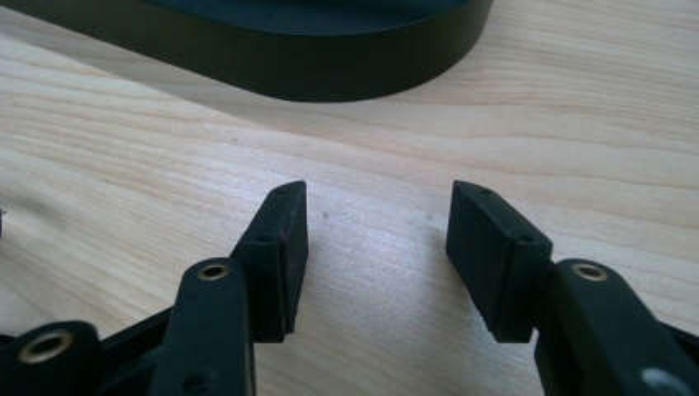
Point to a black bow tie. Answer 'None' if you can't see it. None
Find the black oval tray. Give the pixel, then the depth in mm. Answer 'None' if you can't see it. 330,66, 124 millimeters
Please tell me the depth of pixel 335,218 as seen from the camera. Measure in mm. No need to be exact. Around 116 millimeters.
